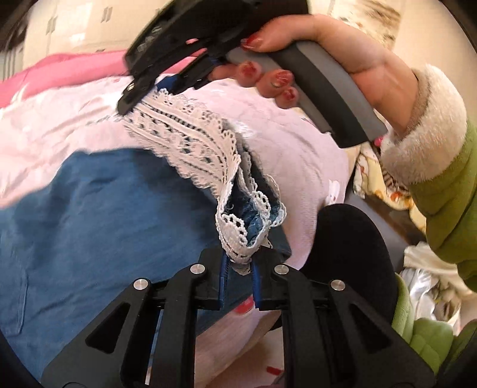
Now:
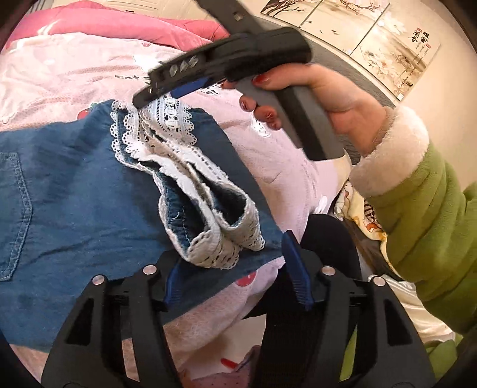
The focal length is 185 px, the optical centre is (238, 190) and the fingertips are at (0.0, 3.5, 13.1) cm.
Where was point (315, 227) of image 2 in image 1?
[327, 223]
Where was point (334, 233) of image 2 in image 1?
[353, 224]
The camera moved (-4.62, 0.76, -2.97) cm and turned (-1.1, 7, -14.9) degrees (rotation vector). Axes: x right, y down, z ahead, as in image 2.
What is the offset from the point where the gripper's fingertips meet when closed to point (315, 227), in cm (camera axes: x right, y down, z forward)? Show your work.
Match in image 1: (327, 223)
Lens distortion: small
Without the rotation = (327, 223) rotated by (1.1, -7, 14.9) degrees = (290, 236)
Disparity in x = 290 − 315 = -25 px
Pixels from centre = 290 − 238 = 52 px
Depth = (focal length × move right − pixels from centre × move ahead) / disparity = (185 × (-4.62) − 52 × (-2.97)) / (-25) = (-854.7 − (-154.44)) / (-25) = -700.26 / (-25) = 28.0 cm
Right of the camera ≈ 12.7 cm
Down from the camera ≈ 6.0 cm
Offset = (right, down, depth) − fingertips = (12.7, 6.0, 28.0) − (0.0, 3.5, 13.1) = (12.7, 2.5, 14.9) cm
Is that point where the fingertips would close? no
